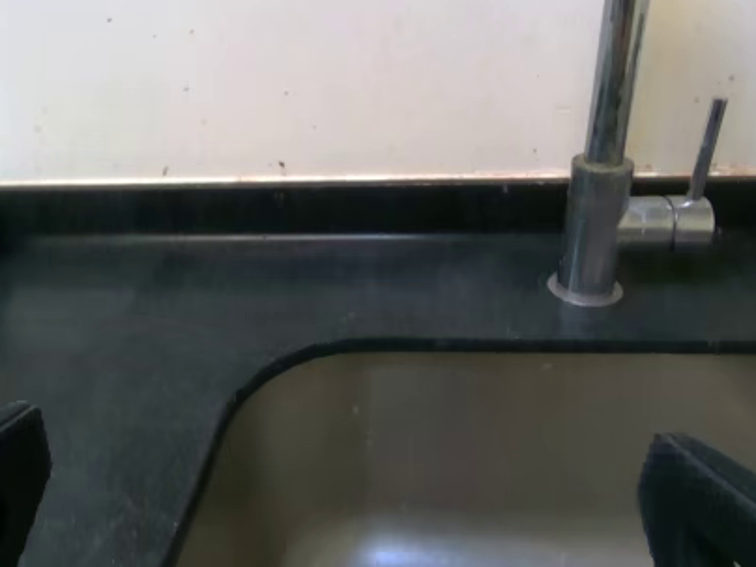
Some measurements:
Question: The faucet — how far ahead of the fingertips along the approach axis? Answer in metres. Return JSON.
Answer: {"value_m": 0.291}

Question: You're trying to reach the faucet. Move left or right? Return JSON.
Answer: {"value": "right"}

